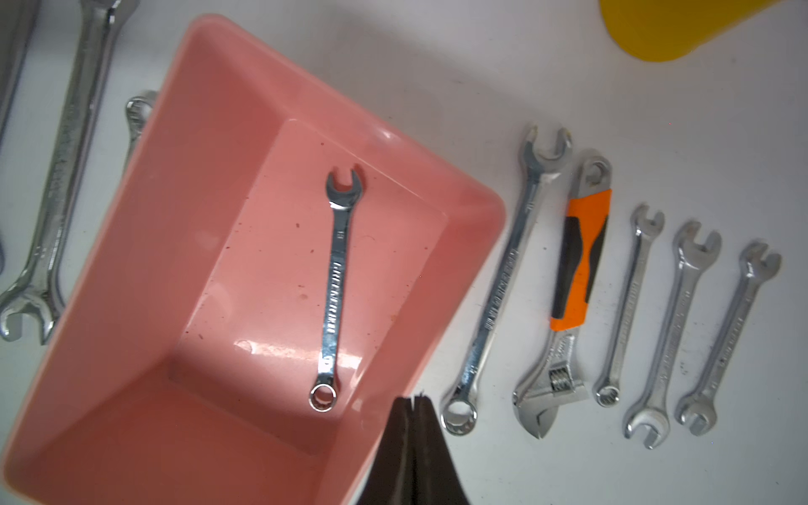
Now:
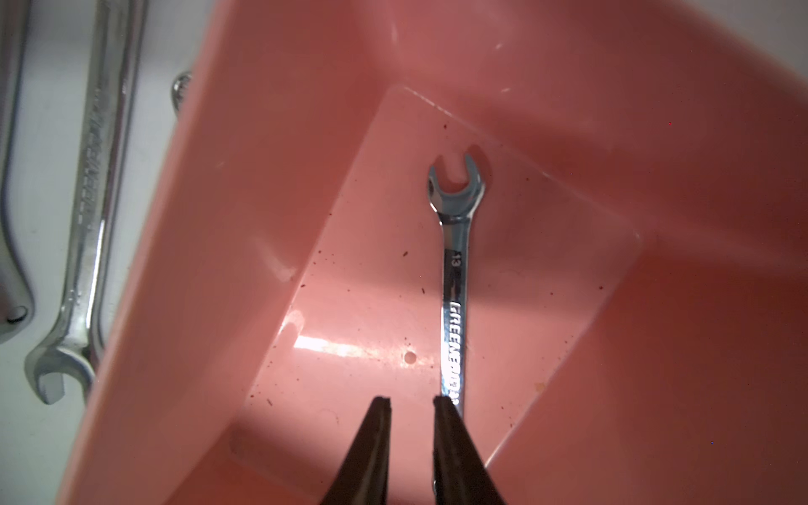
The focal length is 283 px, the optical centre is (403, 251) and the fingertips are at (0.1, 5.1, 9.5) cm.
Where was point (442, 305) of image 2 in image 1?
[329, 264]
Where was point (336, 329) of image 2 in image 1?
[250, 279]
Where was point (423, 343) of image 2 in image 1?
[312, 288]
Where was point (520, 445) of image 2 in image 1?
[381, 362]
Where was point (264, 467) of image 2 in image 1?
[193, 390]
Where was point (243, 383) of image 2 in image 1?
[179, 323]
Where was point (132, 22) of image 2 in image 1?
[101, 64]
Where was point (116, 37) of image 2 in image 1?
[88, 72]
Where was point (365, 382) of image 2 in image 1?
[272, 317]
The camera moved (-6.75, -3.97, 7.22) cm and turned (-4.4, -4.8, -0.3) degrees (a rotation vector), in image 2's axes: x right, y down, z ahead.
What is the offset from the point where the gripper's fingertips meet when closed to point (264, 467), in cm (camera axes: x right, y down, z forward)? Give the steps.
In image 1: (193, 390)
Lens distortion: small
With the camera's turn undone = (193, 390) rotated by (4.4, 4.8, 0.3) degrees = (233, 356)
Parallax in y = 356 - 467 = -111 px
Pixels from centre = 356 - 251 = 105 px
Depth = (focal length * move down - pixels from centre * move ahead) / parallax = (283 * (-3.97) - 105 * 7.22) / (-111) = (-1123.51 - 758.1) / (-111) = -1881.61 / (-111) = 17.0 cm
Right of the camera: about -8.3 cm
Down from the camera: about 12.1 cm
Offset = (right, down, depth) - fingertips = (-8.3, 12.1, 17.0) - (0.1, 5.1, 9.5) = (-8.4, 7.0, 7.5) cm
Between the fingers? no
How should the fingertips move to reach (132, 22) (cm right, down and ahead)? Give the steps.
In image 1: (101, 64)
Lens distortion: small, but non-square pixels can throw off triangulation
Estimated depth: about 12.6 cm
Right of the camera: about -12.1 cm
Down from the camera: about -9.6 cm
Offset = (right, down, depth) - fingertips = (-12.1, -9.6, 12.6) - (0.1, 5.1, 9.5) = (-12.2, -14.7, 3.1) cm
Between the fingers? no
